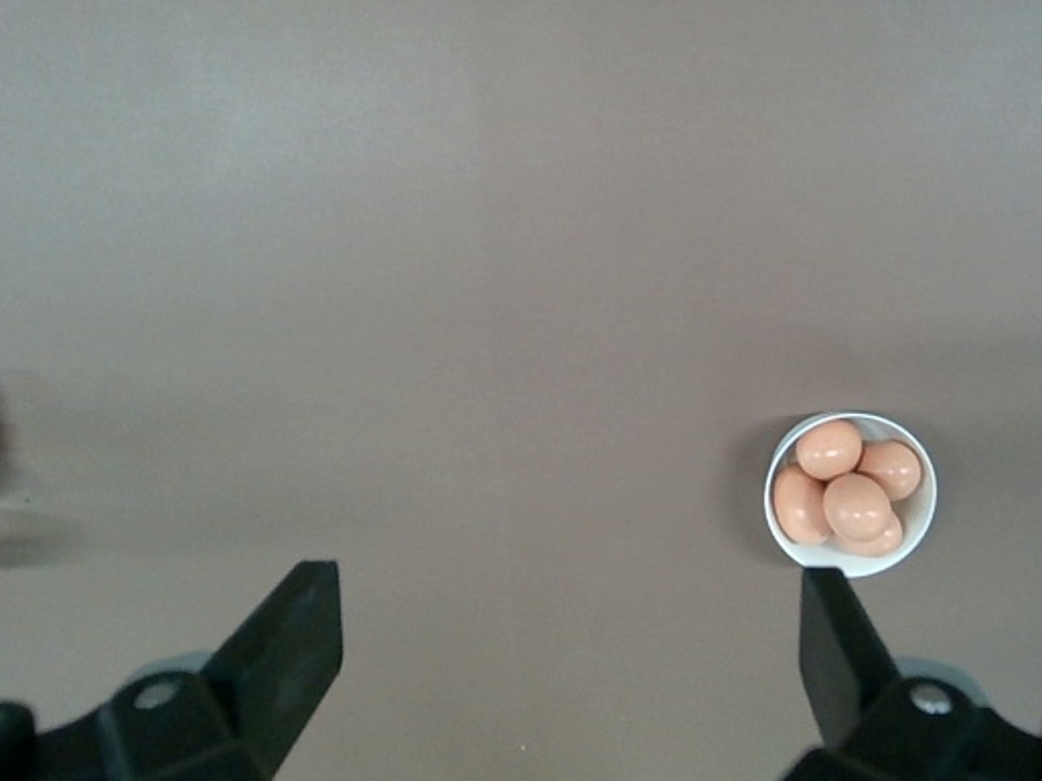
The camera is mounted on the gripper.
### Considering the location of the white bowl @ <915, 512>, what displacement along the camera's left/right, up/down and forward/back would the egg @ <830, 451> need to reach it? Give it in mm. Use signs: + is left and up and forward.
[-63, -45, 12]

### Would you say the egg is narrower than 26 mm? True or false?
false

